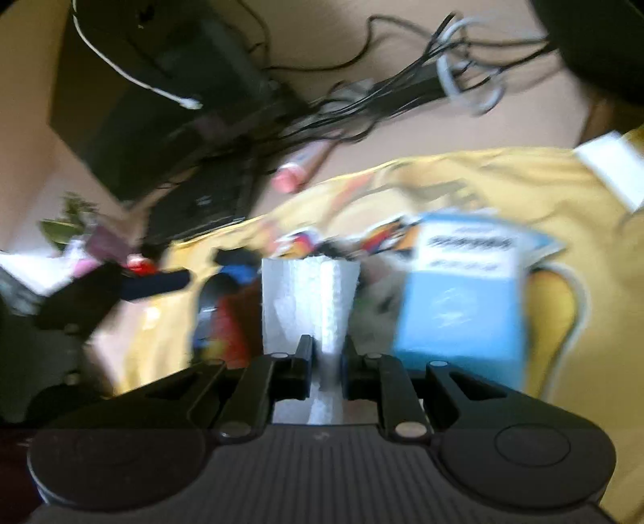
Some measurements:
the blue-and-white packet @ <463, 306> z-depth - 5 inches
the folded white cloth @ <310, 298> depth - 5 inches
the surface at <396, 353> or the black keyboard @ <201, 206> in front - the surface at <396, 353>
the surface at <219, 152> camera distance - 19 inches
